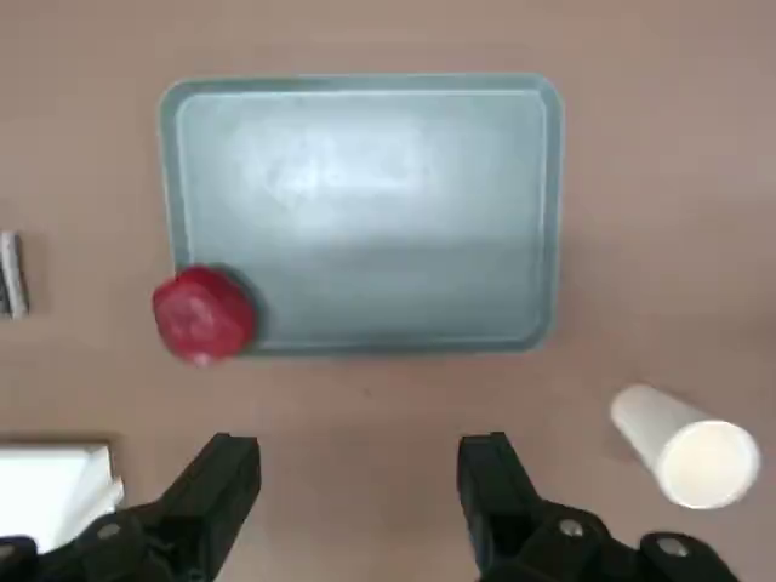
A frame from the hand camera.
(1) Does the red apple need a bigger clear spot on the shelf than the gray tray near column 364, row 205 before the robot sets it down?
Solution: no
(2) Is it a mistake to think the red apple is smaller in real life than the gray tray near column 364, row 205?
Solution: no
